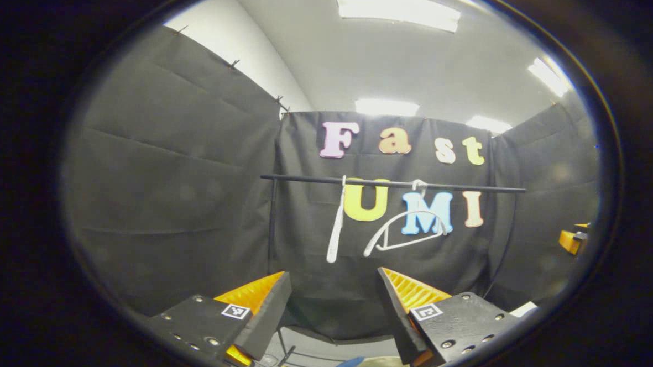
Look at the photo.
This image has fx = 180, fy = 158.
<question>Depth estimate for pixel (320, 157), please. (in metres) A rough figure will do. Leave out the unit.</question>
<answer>1.27</answer>
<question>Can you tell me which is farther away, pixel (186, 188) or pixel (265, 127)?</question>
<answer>pixel (265, 127)</answer>
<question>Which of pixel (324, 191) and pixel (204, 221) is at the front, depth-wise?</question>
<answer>pixel (204, 221)</answer>
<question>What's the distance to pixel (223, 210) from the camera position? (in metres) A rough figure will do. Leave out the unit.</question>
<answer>0.81</answer>
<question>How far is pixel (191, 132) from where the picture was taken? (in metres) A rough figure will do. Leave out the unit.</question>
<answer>0.62</answer>
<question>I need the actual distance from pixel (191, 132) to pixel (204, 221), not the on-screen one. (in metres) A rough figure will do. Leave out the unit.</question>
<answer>0.49</answer>
